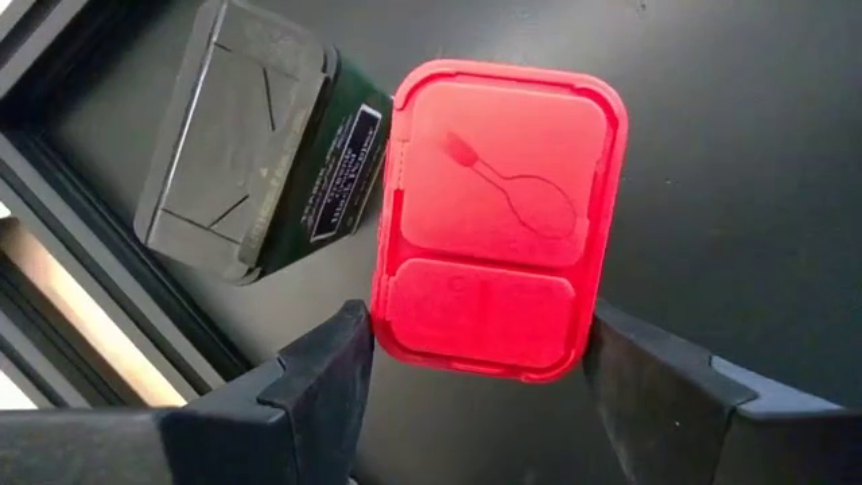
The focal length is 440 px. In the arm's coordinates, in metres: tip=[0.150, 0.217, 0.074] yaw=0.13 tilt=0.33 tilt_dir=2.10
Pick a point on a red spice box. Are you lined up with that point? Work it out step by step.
Red spice box: pixel (499, 214)
Where the gripper would land: (475, 322)
Error right in the image ~ 0.005 m
Error up in the image ~ 0.027 m
Image right, in the arm's axes = (cos(yaw), sin(yaw)) = (cos(0.13), sin(0.13)) = (0.992, 0.130)
Image up, in the arm's axes = (-sin(yaw), cos(yaw)) = (-0.130, 0.992)
Move = error right * image right + error up * image up = 0.005 * (0.992, 0.130) + 0.027 * (-0.130, 0.992) = (0.001, 0.027) m
New position = tip + move = (0.150, 0.217) + (0.001, 0.027) = (0.151, 0.244) m
Length of the move = sqrt(0.001**2 + 0.027**2) = 0.027 m
Lined up (within 0.02 m)? 0.027 >= 0.02, so no
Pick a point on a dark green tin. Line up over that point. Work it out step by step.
Dark green tin: pixel (256, 148)
Where the gripper would land: (475, 322)
Error right in the image ~ -0.048 m
Error up in the image ~ 0.042 m
Image right, in the arm's axes = (cos(yaw), sin(yaw)) = (cos(0.13), sin(0.13)) = (0.992, 0.130)
Image up, in the arm's axes = (-sin(yaw), cos(yaw)) = (-0.130, 0.992)
Move = error right * image right + error up * image up = -0.048 * (0.992, 0.130) + 0.042 * (-0.130, 0.992) = (-0.053, 0.035) m
New position = tip + move = (0.150, 0.217) + (-0.053, 0.035) = (0.097, 0.252) m
Length of the move = sqrt((-0.053)**2 + 0.035**2) = 0.064 m
Lined up before moving (within 0.02 m)? 0.064 >= 0.02, so no
